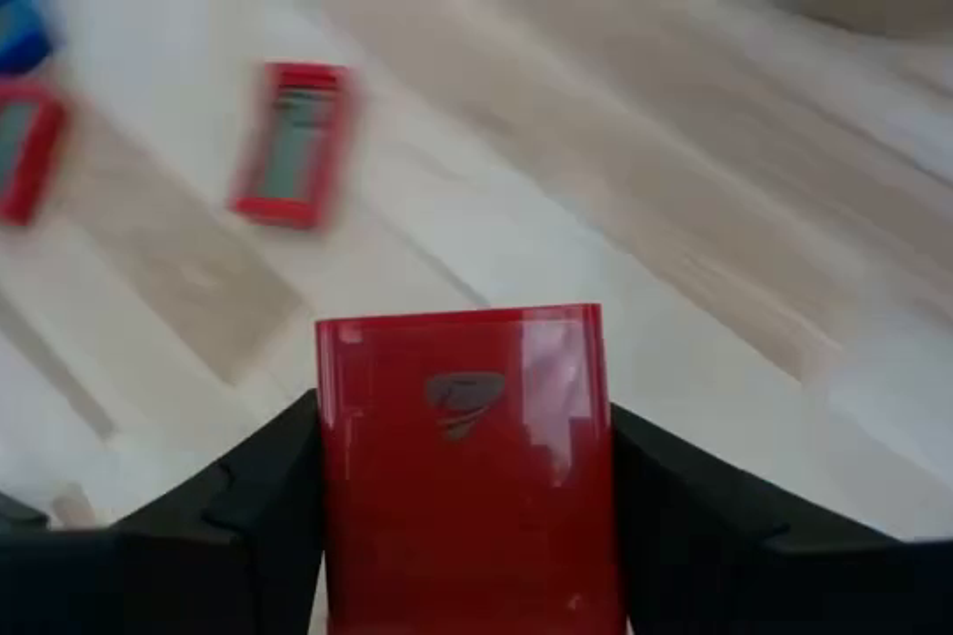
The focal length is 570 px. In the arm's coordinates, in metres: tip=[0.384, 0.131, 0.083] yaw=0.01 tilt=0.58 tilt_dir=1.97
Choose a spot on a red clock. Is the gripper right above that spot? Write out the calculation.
Red clock: at (290, 145)
Spot straight below the gripper: (461, 417)
Error right in the image ≈ -0.079 m
Error up in the image ≈ 0.107 m
Image right, in the arm's axes = (cos(yaw), sin(yaw)) = (cos(0.01), sin(0.01)) = (1.000, 0.010)
Image up, in the arm's axes = (-sin(yaw), cos(yaw)) = (-0.010, 1.000)
Move = error right · image right + error up · image up = -0.079 · (1.000, 0.010) + 0.107 · (-0.010, 1.000) = (-0.080, 0.106) m
Goal = tip + move = (0.384, 0.131) + (-0.080, 0.106) = (0.304, 0.237) m
Length of the move = √((-0.080)² + 0.106²) = 0.133 m
Lined up (within 0.02 m)? 0.133 ≥ 0.02, so no
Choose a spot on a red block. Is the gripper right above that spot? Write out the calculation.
Red block: at (470, 468)
Spot straight below the gripper: (461, 417)
Error right in the image ≈ 0.005 m
Error up in the image ≈ -0.007 m
Image right, in the arm's axes = (cos(yaw), sin(yaw)) = (cos(0.01), sin(0.01)) = (1.000, 0.010)
Image up, in the arm's axes = (-sin(yaw), cos(yaw)) = (-0.010, 1.000)
Move = error right · image right + error up · image up = 0.005 · (1.000, 0.010) + (-0.007) · (-0.010, 1.000) = (0.005, -0.007) m
Goal = tip + move = (0.384, 0.131) + (0.005, -0.007) = (0.389, 0.124) m
Length of the move = √(0.005² + (-0.007)²) = 0.009 m
Lined up (within 0.02 m)? 0.009 < 0.02, so yes
